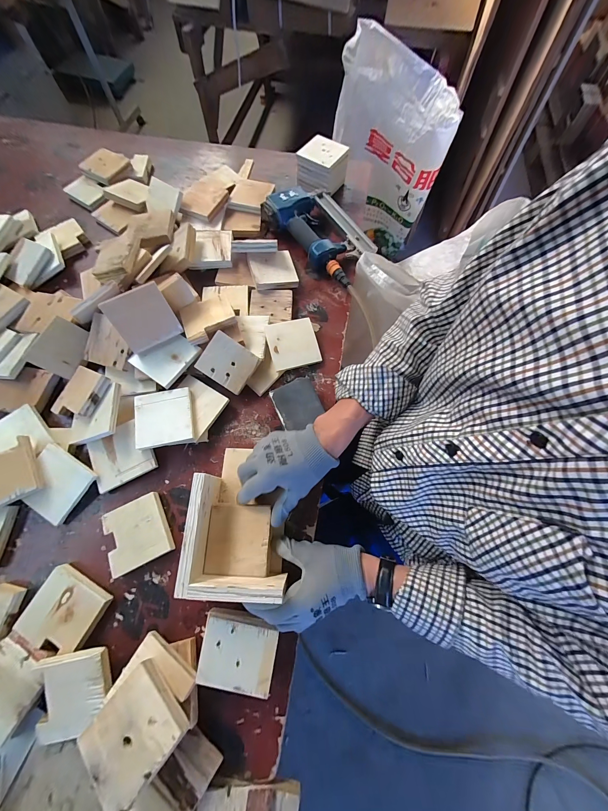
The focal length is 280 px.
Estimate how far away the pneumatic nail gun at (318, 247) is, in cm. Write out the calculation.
Opposite edges: (267, 196), (350, 288)
Physical span: about 27.2 cm
Apparent span = sqrt((350 - 267)^2 + (288 - 196)^2) = 124 px
Depth = focal length * physical span / apparent span = 280 * 27.2 / 124 = 61.4 cm
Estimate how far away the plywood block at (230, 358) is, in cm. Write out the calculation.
Opposite edges: (205, 348), (250, 377)
Physical span: about 9.4 cm
Apparent span = sqrt((250 - 205)^2 + (377 - 348)^2) = 54 px
Depth = focal length * physical span / apparent span = 280 * 9.4 / 54 = 48.7 cm
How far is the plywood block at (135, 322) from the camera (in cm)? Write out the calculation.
Opposite edges: (126, 292), (157, 346)
Physical span: about 10.4 cm
Apparent span = sqrt((157 - 126)^2 + (346 - 292)^2) = 62 px
Depth = focal length * physical span / apparent span = 280 * 10.4 / 62 = 47.0 cm
